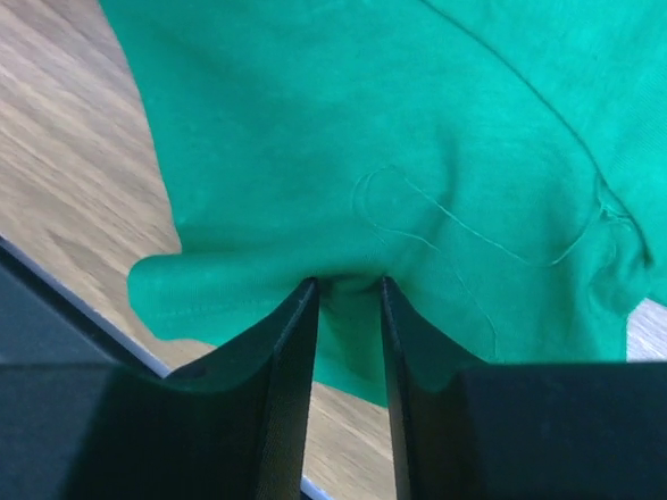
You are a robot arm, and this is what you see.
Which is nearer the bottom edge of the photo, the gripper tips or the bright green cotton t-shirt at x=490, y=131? the gripper tips
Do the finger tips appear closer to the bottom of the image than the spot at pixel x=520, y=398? no
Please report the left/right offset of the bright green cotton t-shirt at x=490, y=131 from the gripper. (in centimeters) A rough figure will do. 4 centimeters to the right
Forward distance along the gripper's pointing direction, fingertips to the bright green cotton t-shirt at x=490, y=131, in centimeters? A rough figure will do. 2 centimeters
